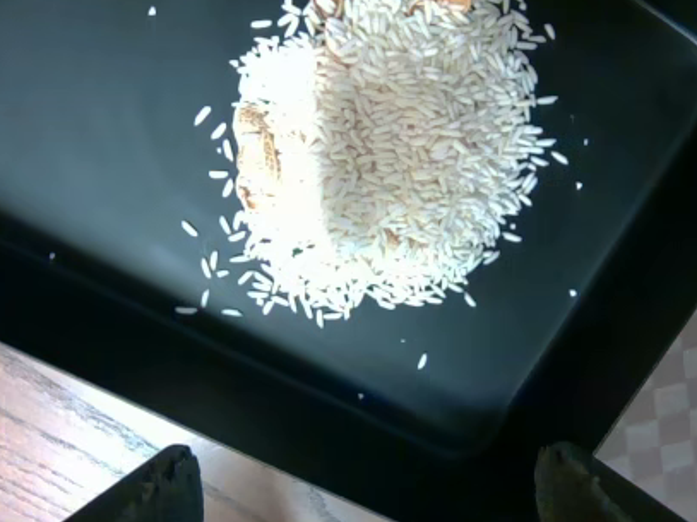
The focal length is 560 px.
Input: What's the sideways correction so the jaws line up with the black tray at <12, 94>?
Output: left 11cm
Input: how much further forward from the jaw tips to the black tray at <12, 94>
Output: 11cm
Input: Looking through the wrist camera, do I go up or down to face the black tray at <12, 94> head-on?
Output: up
